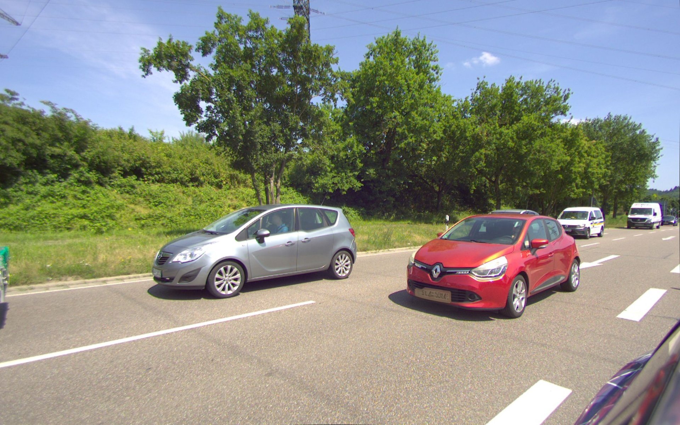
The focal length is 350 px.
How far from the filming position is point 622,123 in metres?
43.1

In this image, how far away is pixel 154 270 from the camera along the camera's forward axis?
6053 mm

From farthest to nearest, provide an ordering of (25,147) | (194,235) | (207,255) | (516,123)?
1. (516,123)
2. (25,147)
3. (194,235)
4. (207,255)

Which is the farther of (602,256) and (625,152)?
(625,152)

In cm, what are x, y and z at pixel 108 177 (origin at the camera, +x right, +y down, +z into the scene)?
(-1197, -159, 1856)

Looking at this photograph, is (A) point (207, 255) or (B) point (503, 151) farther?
(B) point (503, 151)

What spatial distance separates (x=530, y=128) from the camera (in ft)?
77.0

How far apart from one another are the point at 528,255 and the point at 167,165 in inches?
819

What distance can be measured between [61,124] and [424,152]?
2137 cm

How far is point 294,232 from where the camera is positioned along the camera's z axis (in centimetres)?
683

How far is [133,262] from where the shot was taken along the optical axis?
800 cm

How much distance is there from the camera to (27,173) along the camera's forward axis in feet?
52.9

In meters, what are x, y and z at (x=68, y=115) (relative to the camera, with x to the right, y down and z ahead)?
(-12.49, -4.19, 16.46)

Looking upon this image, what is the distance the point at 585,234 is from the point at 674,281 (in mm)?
13772

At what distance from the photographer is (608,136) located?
1797 inches

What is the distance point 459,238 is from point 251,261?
3.57 metres

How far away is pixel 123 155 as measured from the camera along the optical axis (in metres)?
19.2

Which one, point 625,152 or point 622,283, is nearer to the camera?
point 622,283

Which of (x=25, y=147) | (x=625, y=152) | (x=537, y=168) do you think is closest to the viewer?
(x=25, y=147)

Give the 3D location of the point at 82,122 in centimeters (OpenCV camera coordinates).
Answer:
(-1182, -385, 1643)

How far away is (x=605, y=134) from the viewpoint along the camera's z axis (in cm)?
4628

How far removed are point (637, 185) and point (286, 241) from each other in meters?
67.0

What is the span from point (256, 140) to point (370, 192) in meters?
17.6
